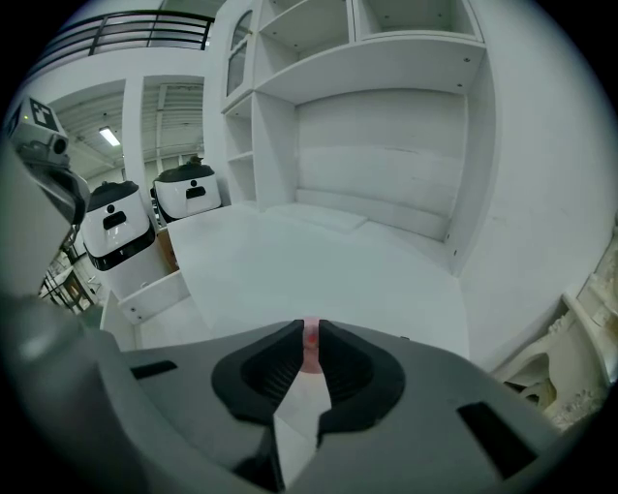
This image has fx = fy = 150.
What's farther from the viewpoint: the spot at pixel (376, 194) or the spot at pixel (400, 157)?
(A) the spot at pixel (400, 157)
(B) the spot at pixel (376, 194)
B
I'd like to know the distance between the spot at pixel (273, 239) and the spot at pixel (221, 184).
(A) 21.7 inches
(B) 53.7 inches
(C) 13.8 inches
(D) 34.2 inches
B
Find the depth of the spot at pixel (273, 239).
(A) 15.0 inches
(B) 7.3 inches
A
